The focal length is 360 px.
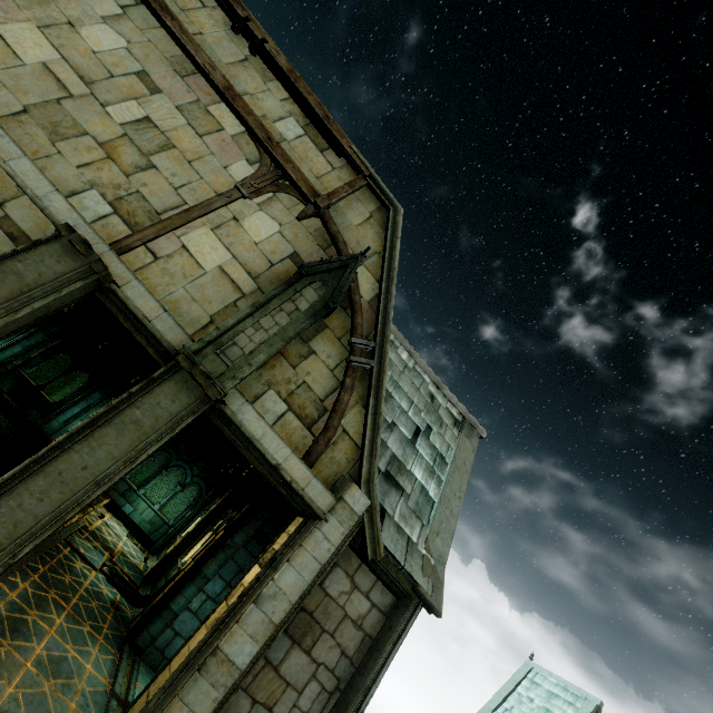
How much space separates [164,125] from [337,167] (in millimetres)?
3632

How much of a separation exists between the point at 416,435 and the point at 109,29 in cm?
1060

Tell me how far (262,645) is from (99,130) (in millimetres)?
8844

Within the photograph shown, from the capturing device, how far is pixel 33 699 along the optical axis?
461cm

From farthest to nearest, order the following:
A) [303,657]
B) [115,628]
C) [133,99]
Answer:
[115,628], [133,99], [303,657]

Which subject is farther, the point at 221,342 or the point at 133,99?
the point at 133,99

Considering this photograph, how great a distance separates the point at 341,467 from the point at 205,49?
928 centimetres

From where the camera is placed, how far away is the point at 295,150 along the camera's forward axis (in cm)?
809

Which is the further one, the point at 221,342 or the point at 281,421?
the point at 281,421

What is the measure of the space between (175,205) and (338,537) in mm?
6575

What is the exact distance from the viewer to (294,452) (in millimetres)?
6094

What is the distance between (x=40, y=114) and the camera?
593cm

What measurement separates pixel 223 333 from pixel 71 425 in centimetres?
1368

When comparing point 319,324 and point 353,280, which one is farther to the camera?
point 353,280

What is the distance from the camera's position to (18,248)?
490 centimetres

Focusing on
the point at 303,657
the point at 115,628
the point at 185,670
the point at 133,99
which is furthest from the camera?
the point at 115,628

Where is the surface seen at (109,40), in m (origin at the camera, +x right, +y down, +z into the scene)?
(-4.71, -6.03, 6.80)

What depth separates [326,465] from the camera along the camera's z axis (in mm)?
6551

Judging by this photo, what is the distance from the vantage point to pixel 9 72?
5.88 m

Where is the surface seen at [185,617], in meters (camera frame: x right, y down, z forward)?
(-3.84, 5.87, 8.01)

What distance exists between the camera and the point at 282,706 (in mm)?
5535

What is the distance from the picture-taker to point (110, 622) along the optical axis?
782cm

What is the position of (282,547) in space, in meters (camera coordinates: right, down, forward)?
(-1.19, 3.07, 5.73)
